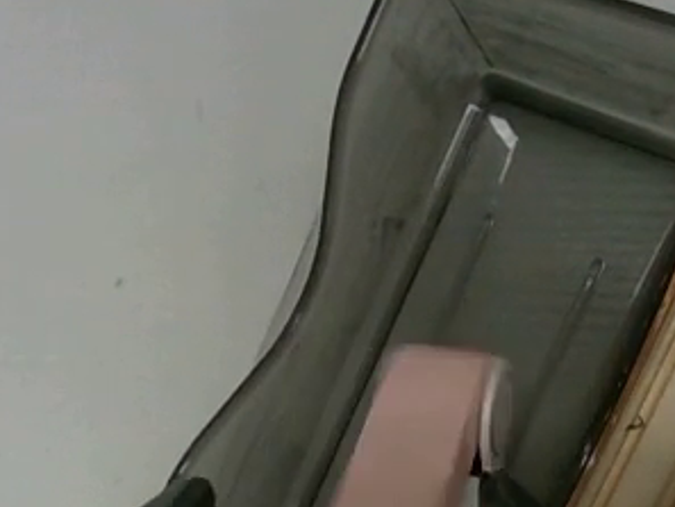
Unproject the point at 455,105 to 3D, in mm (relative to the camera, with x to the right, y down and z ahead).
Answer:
(31, -38, 244)

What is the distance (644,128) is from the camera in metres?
0.229

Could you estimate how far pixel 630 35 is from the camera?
0.178 meters

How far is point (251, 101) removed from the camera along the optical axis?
0.902 feet

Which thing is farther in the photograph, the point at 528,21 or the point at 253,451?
the point at 253,451

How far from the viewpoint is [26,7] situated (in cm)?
30.6

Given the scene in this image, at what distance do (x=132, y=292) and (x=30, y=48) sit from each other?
0.290 feet

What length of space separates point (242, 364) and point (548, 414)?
9.0 centimetres

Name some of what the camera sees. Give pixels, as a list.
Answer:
- pink roll (417,485)

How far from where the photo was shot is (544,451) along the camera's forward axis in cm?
23.2

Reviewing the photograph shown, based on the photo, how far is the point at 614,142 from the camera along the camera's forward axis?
23.5cm

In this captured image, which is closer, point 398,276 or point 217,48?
point 398,276

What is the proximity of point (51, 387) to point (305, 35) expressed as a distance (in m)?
0.134

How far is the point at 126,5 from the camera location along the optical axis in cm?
29.4

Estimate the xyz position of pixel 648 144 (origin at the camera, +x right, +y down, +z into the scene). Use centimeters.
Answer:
(7.9, -2.7, 23.0)

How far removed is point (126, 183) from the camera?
0.285 m

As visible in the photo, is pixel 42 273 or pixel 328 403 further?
pixel 42 273
